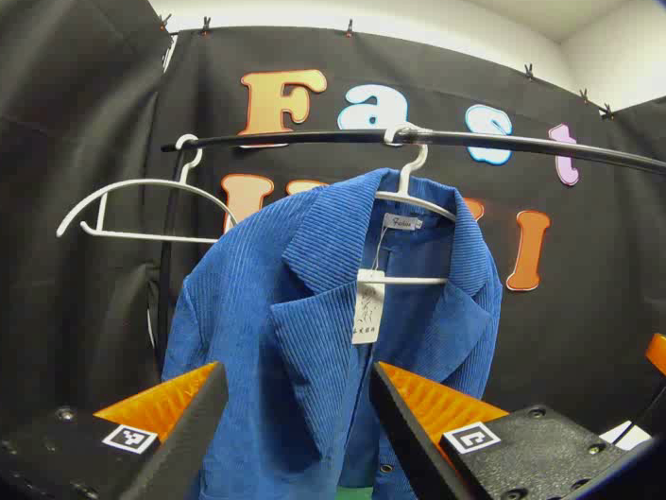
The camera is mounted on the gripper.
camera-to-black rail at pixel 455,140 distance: 29.4 cm
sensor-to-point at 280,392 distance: 25.0 cm
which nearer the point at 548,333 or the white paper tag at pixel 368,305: the white paper tag at pixel 368,305
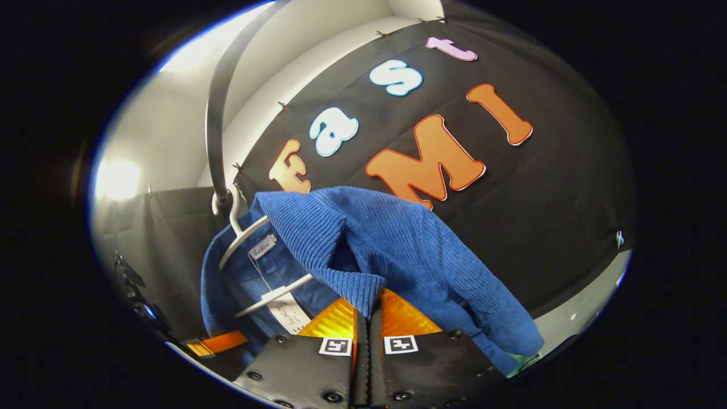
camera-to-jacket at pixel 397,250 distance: 15.9 cm
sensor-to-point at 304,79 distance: 78.8 cm
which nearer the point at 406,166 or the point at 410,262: the point at 410,262
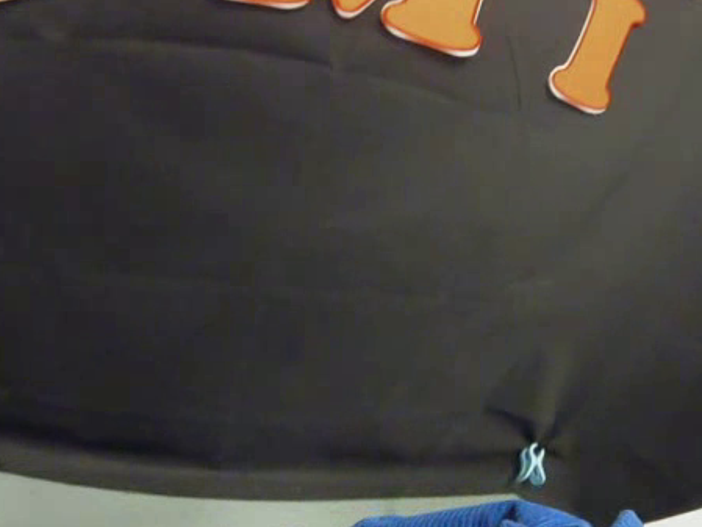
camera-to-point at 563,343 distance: 108.1 cm
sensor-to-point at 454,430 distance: 114.6 cm
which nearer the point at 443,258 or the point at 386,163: the point at 386,163
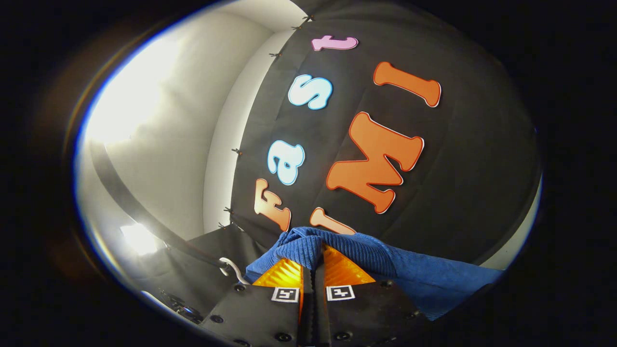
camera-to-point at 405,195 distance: 53.7 cm
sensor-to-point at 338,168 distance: 64.7 cm
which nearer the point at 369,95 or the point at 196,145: the point at 369,95
